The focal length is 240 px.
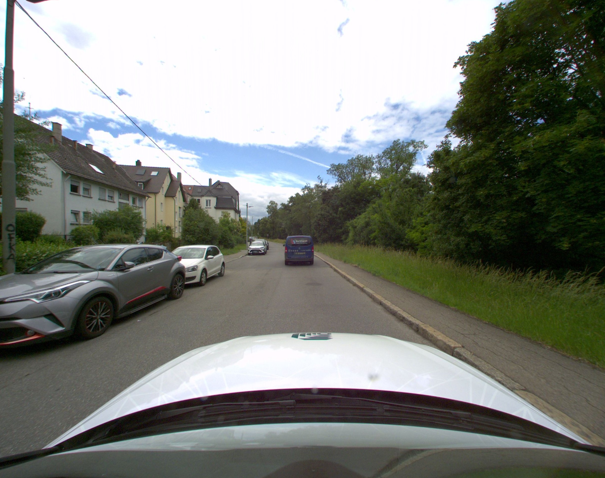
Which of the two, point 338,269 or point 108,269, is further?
point 338,269

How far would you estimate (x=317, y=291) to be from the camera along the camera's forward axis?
7.47 meters

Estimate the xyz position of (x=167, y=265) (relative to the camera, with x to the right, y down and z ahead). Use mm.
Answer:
(-3425, 670, 6297)

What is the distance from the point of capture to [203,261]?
894 cm

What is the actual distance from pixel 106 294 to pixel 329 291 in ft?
17.1

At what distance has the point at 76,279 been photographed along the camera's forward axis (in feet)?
12.9

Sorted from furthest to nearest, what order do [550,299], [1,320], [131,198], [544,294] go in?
[131,198], [544,294], [550,299], [1,320]

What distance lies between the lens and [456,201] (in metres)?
8.47

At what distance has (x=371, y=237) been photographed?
21003 mm

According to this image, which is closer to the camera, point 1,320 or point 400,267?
point 1,320

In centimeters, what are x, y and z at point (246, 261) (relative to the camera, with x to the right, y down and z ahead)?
(-405, 163, 1782)

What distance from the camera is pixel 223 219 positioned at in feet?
161

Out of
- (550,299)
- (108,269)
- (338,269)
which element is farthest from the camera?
(338,269)

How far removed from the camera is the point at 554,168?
5.83 m

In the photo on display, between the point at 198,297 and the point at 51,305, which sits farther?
the point at 198,297

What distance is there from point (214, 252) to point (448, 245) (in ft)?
30.9

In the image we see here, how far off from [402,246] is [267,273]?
10.6 metres

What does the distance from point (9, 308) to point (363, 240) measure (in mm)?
20460

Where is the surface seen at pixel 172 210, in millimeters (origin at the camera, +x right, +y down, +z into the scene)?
(-23952, -5250, 45652)

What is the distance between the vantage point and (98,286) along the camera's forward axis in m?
4.18

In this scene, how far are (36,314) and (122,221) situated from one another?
81.7 feet

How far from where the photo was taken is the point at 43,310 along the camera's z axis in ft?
11.7

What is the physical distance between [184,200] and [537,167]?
181ft
